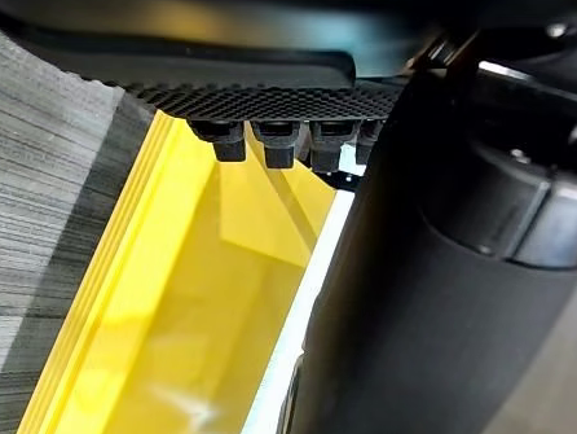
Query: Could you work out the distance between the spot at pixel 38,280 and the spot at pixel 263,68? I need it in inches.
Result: 28.4
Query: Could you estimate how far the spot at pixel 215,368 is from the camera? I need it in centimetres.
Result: 75.0
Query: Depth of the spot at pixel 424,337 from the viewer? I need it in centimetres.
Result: 6.0
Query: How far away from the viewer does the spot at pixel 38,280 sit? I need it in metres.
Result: 0.648
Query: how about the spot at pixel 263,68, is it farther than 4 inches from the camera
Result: no
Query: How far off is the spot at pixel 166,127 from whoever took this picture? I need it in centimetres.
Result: 52.2
